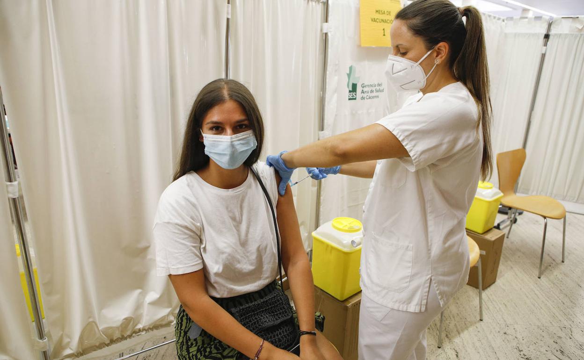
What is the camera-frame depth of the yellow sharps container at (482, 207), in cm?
264.5
